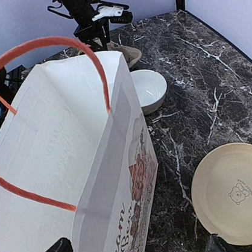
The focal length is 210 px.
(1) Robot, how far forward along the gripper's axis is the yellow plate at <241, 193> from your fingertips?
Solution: 22.2 cm
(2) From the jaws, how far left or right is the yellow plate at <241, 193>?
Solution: right by 19.3 cm
